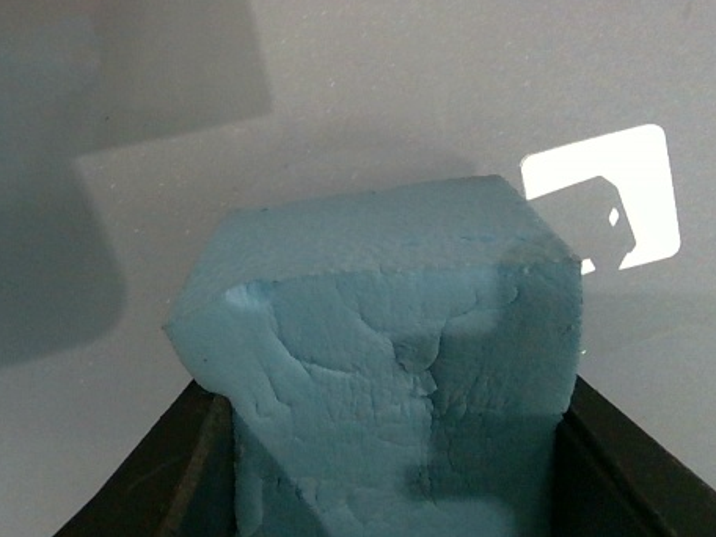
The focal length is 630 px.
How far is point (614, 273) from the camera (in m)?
0.14
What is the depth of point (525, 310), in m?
0.07
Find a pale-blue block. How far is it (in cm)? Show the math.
Location: (385, 335)
Edge pixels: (211, 390), (570, 390)
Size in pixels = 570 - 211 = 359 px
Actual size: about 4.6 cm
Distance from the camera = focal length * actual size / size in pixels = 630 * 4.6 / 359 = 8.1 cm
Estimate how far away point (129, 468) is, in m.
0.07
